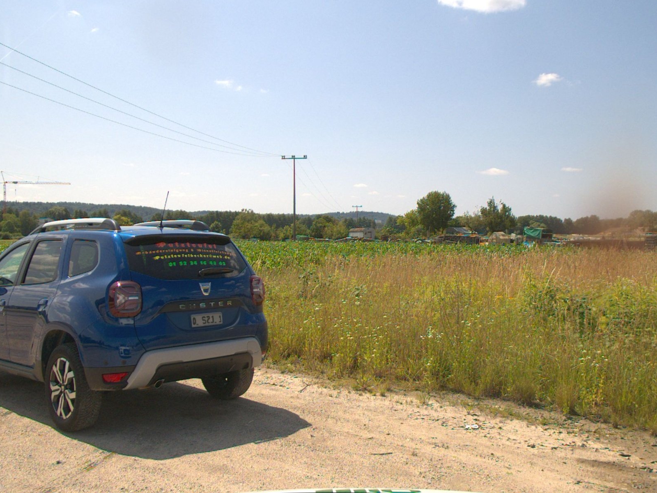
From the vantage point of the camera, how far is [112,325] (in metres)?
5.04

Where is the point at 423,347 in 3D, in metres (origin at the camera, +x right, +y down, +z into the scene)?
(1.07, 1.09, 7.52)

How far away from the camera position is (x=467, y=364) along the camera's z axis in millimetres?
6978

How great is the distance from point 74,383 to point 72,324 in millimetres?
438

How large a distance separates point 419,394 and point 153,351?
112 inches

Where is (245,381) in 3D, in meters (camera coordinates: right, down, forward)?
(-0.79, 1.22, 6.30)

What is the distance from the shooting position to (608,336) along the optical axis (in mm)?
7036

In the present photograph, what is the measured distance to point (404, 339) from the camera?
25.1 ft

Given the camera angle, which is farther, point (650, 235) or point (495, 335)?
point (650, 235)

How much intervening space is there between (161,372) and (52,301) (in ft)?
4.09

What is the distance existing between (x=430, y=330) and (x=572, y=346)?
150 centimetres

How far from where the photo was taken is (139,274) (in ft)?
17.1

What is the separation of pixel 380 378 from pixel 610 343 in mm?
2350

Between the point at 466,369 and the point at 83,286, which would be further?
the point at 466,369

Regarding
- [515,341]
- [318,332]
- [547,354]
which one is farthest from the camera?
[318,332]

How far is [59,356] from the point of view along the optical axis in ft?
17.4

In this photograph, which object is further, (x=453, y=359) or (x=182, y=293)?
(x=453, y=359)

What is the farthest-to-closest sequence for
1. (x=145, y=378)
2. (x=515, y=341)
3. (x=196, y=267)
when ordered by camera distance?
(x=515, y=341)
(x=196, y=267)
(x=145, y=378)

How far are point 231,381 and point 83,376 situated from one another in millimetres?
1663

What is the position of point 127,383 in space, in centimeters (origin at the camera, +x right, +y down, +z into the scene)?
(-155, 100, 512)

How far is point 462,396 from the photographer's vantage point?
6.68m

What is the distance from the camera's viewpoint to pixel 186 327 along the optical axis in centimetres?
543

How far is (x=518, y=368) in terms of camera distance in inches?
260
